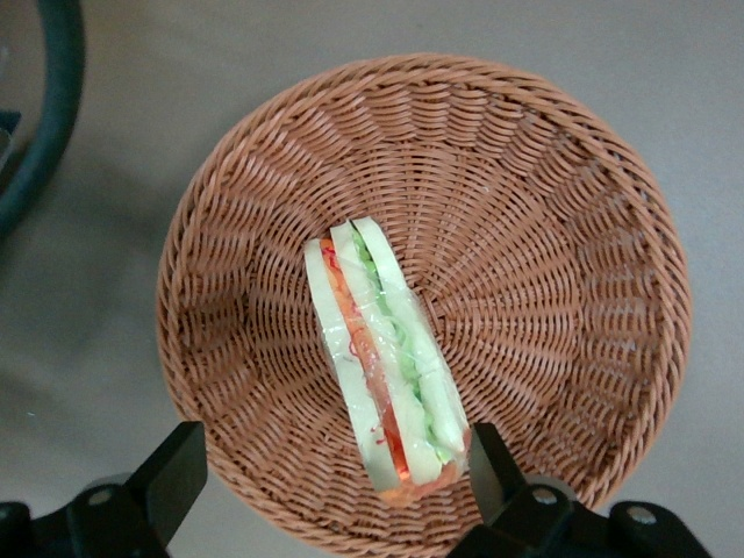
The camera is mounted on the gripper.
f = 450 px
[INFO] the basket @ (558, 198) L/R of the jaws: right
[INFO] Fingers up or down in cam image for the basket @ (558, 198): up
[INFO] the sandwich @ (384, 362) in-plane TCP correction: right: 1.7 cm, up: 0.8 cm
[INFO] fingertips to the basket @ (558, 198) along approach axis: 11.6 cm
